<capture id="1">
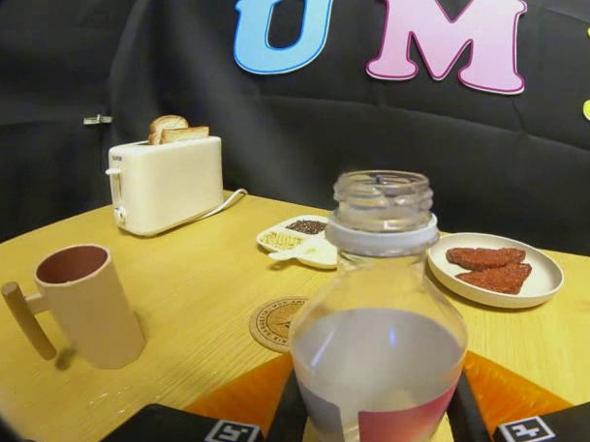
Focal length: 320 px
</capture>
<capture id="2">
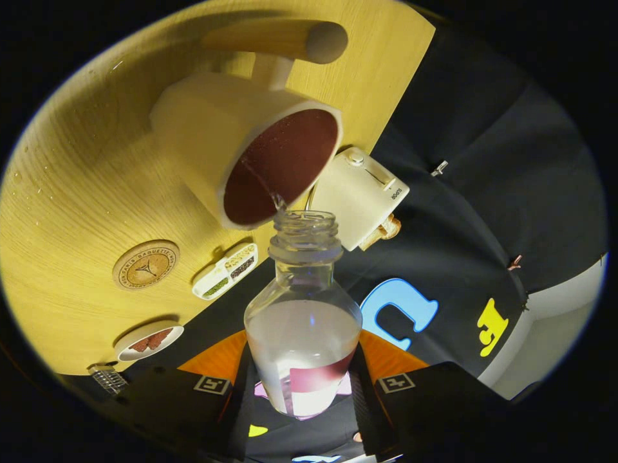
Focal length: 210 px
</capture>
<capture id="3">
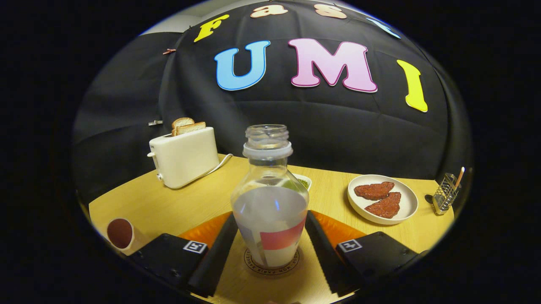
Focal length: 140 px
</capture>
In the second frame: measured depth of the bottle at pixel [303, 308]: 0.089m
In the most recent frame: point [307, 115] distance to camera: 0.484m
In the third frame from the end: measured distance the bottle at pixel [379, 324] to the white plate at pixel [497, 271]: 0.352m
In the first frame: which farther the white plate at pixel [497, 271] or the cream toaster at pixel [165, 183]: the cream toaster
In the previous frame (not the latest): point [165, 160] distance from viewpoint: 0.140m
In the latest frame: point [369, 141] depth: 0.432m
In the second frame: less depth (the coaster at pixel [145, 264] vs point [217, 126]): point [217, 126]
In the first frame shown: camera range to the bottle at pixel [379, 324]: 0.086m
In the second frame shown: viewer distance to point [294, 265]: 0.090m
